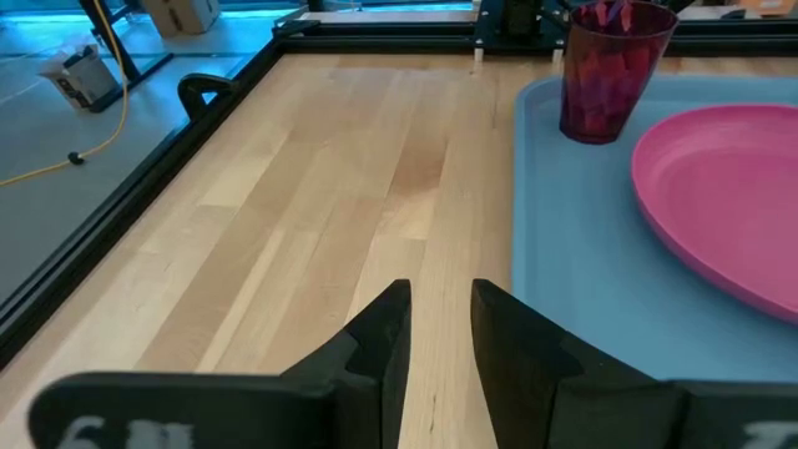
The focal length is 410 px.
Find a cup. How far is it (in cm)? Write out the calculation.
Location: (605, 19)
Opposite edges: (564, 64), (648, 77)
Span in pixels = √((648 - 564)² + (77 - 64)²) = 85 px
Physical span ≈ 7.4 cm
Distance = focal length × physical span / span in pixels = 410 × 7.4 / 85 = 35.7 cm
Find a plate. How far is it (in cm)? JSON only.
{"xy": [716, 155], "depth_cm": 38.1}
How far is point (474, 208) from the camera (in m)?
0.371
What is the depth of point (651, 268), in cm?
31.0
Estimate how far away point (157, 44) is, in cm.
324.3
